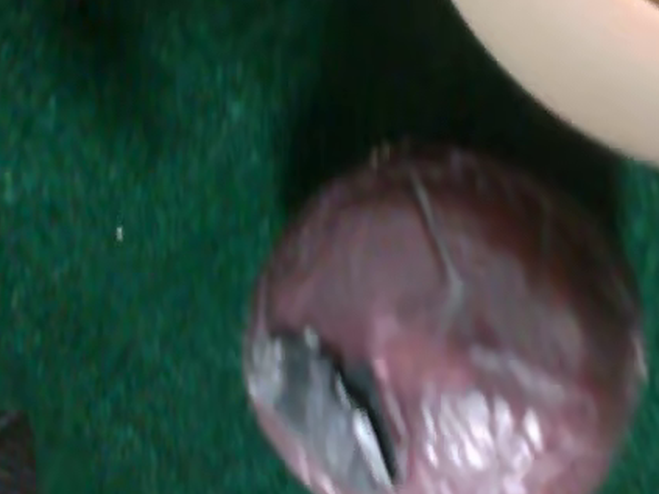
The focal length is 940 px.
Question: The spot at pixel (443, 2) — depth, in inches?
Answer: Somewhere near 6.5 in.

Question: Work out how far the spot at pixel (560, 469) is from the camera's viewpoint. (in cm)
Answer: Estimated at 13.7 cm.

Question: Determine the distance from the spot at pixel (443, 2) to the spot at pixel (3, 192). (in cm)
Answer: Close to 10.9 cm.

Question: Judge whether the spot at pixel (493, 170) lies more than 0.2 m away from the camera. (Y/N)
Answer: N

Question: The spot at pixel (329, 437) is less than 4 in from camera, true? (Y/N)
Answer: N

